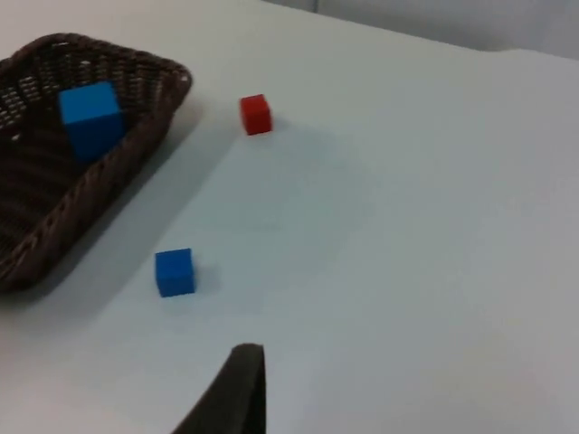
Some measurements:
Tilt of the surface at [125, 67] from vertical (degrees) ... 14
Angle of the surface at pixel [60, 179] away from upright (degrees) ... 89
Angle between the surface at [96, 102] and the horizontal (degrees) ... 2
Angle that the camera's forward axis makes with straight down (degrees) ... 43
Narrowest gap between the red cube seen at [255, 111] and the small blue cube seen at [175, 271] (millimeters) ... 187
